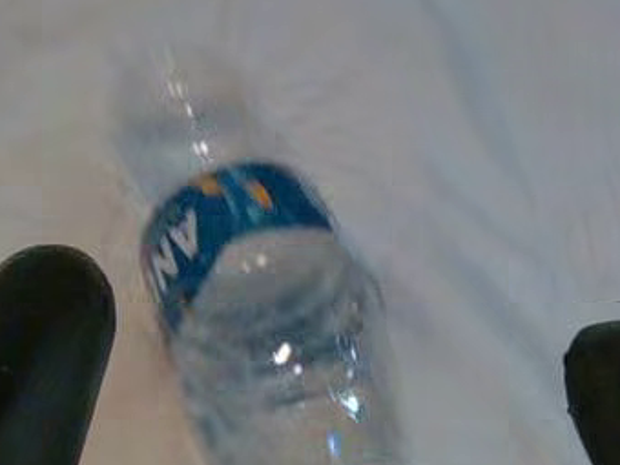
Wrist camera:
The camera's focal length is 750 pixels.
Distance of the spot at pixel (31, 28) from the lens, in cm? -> Somewhere near 40.0 cm.
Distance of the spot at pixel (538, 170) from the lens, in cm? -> Somewhere near 29.8 cm.
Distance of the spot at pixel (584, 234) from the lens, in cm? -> Somewhere near 27.2 cm.
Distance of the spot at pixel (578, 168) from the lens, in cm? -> Somewhere near 29.7 cm.
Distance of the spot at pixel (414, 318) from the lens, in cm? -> Somewhere near 24.9 cm.
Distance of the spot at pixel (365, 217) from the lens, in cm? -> Somewhere near 28.4 cm.
